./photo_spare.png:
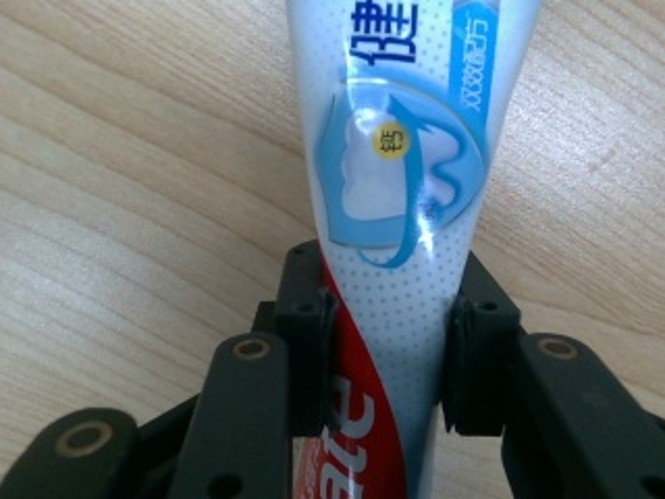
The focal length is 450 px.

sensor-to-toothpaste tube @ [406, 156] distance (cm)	6.8
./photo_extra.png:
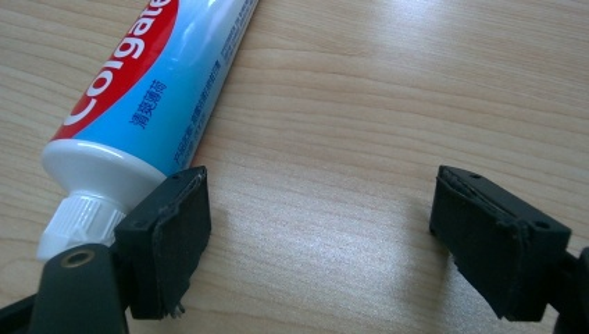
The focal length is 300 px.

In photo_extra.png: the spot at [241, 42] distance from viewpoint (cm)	15.1
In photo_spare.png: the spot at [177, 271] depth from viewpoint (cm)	11.9
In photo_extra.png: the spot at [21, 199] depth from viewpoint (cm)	11.2
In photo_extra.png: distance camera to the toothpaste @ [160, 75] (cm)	9.5
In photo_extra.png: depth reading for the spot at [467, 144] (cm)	12.2
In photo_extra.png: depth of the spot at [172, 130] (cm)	9.3
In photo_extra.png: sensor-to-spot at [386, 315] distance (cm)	9.3
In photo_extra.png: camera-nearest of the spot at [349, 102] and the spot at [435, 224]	spot at [435, 224]
